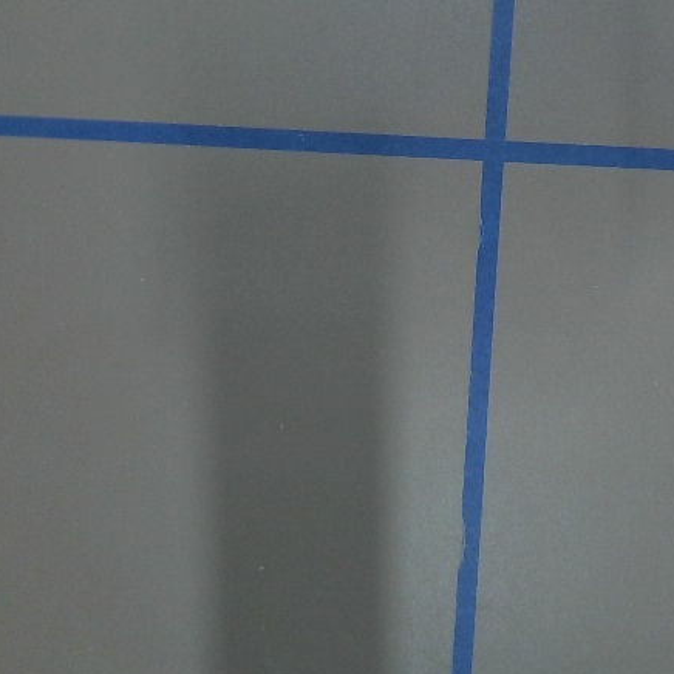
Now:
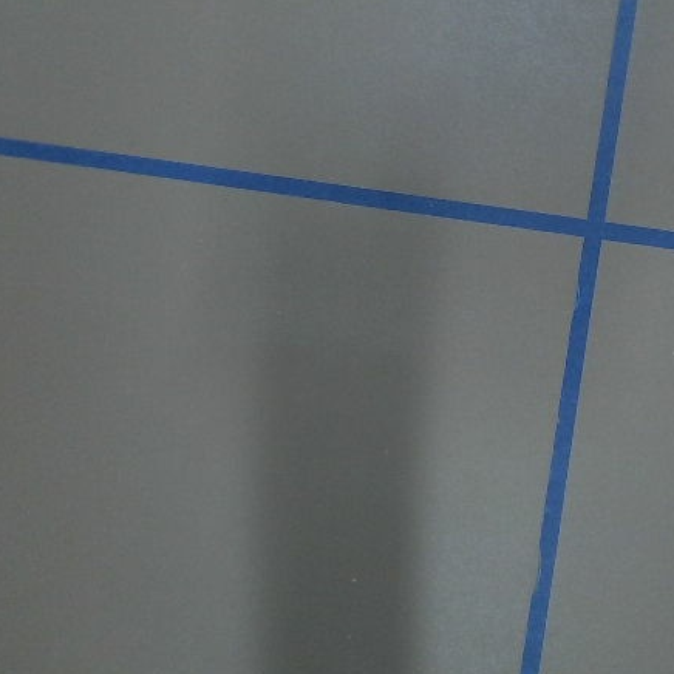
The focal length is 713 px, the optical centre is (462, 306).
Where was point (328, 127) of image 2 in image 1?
[173, 58]
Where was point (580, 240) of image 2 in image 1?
[479, 164]
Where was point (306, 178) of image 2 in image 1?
[156, 120]
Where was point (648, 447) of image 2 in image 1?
[574, 394]
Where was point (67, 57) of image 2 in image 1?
out of view
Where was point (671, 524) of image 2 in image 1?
[607, 477]
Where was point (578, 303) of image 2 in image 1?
[482, 239]
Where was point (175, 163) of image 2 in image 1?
[3, 116]
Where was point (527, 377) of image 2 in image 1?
[432, 328]
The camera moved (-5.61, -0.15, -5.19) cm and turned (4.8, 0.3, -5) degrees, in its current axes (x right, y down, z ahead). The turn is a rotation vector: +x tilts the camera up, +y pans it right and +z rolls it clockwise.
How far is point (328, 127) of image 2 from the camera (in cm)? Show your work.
In image 1: (173, 58)
Lens distortion: small
Corrected for the turn = (173, 58) rotated by (-4.8, -0.3, 5) degrees = (196, 99)
Parallax in x = 196 - 328 = -132 px
Pixels from centre = 196 - 462 = -266 px
Depth = (focal length * move right - pixels from centre * move ahead) / parallax = (713 * (-5.61) - (-266) * (-5.19)) / (-132) = (-3999.93 - 1380.54) / (-132) = -5380.47 / (-132) = 40.8 cm
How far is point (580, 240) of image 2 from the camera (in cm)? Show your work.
In image 1: (479, 164)
Lens distortion: small
Corrected for the turn = (479, 164) rotated by (-4.8, -0.3, 5) degrees = (485, 227)
Parallax in x = 485 - 580 = -95 px
Pixels from centre = 485 - 462 = 23 px
Depth = (focal length * move right - pixels from centre * move ahead) / parallax = (713 * (-5.61) - 23 * (-5.19)) / (-95) = (-3999.93 - (-119.37)) / (-95) = -3880.56 / (-95) = 40.8 cm
